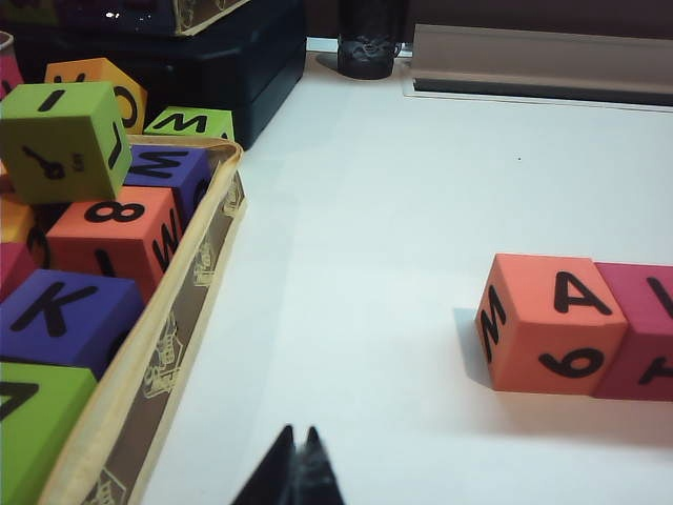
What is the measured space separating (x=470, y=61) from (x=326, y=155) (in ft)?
1.08

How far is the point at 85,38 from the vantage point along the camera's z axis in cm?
39.7

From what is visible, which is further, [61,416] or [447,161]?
[447,161]

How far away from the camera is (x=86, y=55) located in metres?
0.39

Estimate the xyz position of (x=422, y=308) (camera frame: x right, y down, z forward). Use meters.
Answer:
(0.048, 0.035, 0.299)

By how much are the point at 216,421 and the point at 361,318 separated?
4.00 inches

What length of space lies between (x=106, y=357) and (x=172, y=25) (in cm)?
30.7

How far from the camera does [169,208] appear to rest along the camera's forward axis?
0.29 metres

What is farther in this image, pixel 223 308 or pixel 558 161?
pixel 558 161

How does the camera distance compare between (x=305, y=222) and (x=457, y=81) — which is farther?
(x=457, y=81)

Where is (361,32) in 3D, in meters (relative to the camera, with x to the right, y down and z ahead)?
(0.020, -0.281, 0.608)

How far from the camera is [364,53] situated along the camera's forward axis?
2.038 feet

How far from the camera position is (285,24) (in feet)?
1.71

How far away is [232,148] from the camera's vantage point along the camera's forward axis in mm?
352

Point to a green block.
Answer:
(66, 142)

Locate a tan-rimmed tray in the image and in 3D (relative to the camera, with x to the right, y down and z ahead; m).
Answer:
[179, 316], at (-0.086, 0.032, 0.247)

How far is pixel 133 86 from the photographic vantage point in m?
0.38

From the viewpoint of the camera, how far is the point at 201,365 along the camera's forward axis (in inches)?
10.18

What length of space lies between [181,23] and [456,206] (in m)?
0.28
